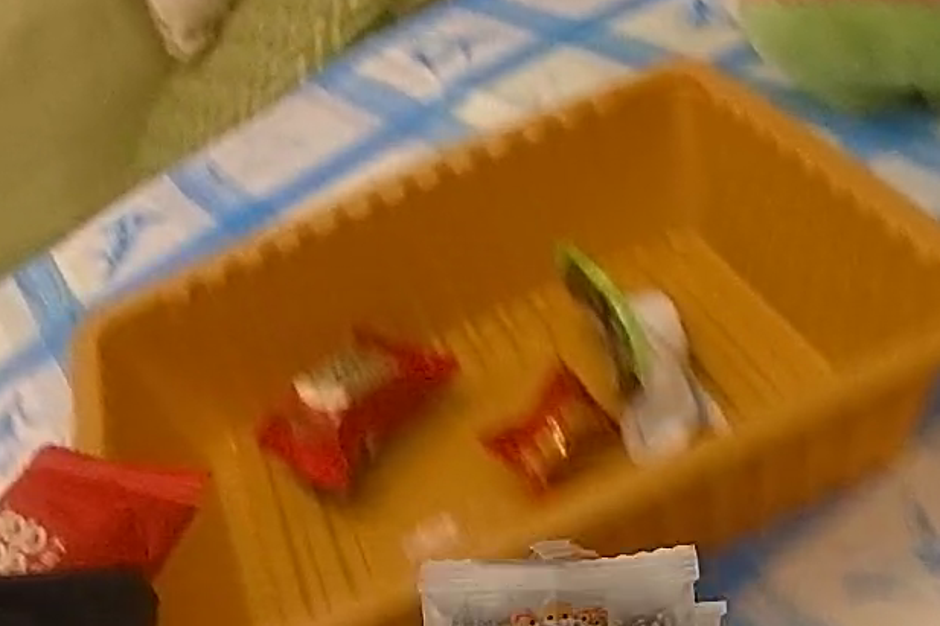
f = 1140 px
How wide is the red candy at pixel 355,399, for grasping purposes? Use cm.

Around 3.6 cm across.

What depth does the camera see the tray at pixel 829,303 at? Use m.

0.381 m from the camera.

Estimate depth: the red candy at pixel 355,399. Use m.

About 0.395 m from the camera.

